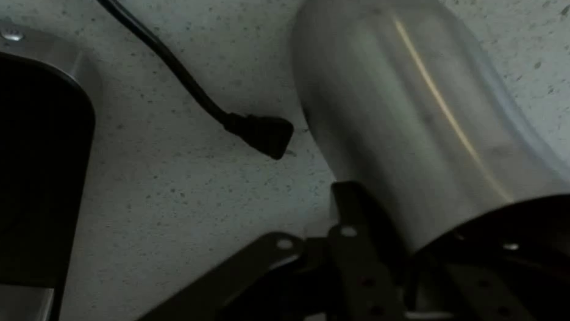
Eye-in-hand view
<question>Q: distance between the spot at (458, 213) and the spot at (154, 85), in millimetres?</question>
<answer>Approximately 187 mm</answer>
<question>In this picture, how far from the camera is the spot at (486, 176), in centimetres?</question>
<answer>Approximately 12.9 cm</answer>
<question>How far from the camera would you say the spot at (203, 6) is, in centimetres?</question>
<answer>Approximately 23.0 cm</answer>
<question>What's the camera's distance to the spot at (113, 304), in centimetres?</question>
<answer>Approximately 38.8 cm</answer>
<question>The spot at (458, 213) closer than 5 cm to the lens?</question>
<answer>No</answer>
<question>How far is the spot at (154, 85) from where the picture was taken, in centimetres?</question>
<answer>Approximately 25.5 cm</answer>
